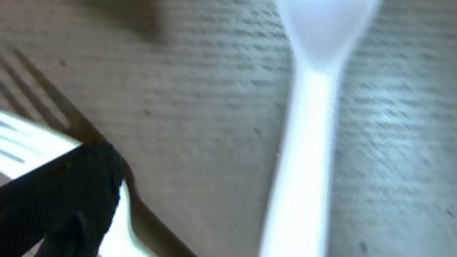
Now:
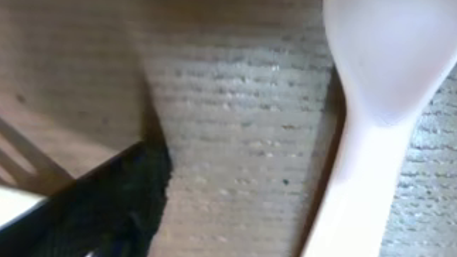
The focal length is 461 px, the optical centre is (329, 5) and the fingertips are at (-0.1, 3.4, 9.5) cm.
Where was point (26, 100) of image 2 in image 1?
[66, 65]
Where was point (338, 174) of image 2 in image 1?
[292, 117]
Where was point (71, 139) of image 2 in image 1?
[98, 96]
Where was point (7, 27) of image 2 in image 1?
[59, 8]
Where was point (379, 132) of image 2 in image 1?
[316, 76]
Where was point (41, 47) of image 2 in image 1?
[81, 22]
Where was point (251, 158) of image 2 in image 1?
[230, 110]
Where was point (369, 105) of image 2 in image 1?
[309, 56]
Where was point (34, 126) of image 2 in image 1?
[71, 86]
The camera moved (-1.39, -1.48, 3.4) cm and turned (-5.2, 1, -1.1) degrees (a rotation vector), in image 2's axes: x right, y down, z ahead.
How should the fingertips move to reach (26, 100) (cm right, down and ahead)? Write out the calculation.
In image 1: (66, 65)
Lens distortion: small
Without the rotation = (66, 65) rotated by (5.2, -1, 1.1) degrees = (56, 18)
Shift in y = 18 - 100 = -82 px
Pixels from centre = 18 - 5 = 13 px
Depth = (focal length * move down - pixels from centre * move ahead) / shift = (461 * (-1.48) - 13 * 3.4) / (-82) = (-682.28 - 44.2) / (-82) = -726.48 / (-82) = 8.9 cm
Right of the camera = (x - centre x) * depth / focal length = (26 - 329) * 8.9 / 461 = -5.8 cm
Down from the camera = (y - centre y) * depth / focal length = (100 - 5) * 8.9 / 461 = 1.8 cm
Offset = (right, down, depth) - fingertips = (-5.8, 1.8, 8.9) - (-0.1, 3.4, 9.5) = (-5.7, -1.6, -0.6) cm
If I closed now, would that point be between the fingertips? no
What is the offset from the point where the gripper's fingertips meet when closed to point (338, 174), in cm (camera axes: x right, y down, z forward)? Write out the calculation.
In image 1: (292, 117)
Lens distortion: small
Without the rotation = (292, 117) rotated by (5.2, -1, 1.1) degrees = (283, 73)
Shift in y = 73 - 174 = -101 px
Pixels from centre = 73 - 5 = 68 px
Depth = (focal length * move down - pixels from centre * move ahead) / shift = (461 * (-1.48) - 68 * 3.4) / (-101) = (-682.28 - 231.2) / (-101) = -913.48 / (-101) = 9.0 cm
Right of the camera = (x - centre x) * depth / focal length = (338 - 329) * 9.0 / 461 = 0.2 cm
Down from the camera = (y - centre y) * depth / focal length = (174 - 5) * 9.0 / 461 = 3.3 cm
Offset = (right, down, depth) - fingertips = (0.2, 3.3, 9.0) - (-0.1, 3.4, 9.5) = (0.3, -0.1, -0.5) cm
If I closed now, would that point be between the fingertips? yes
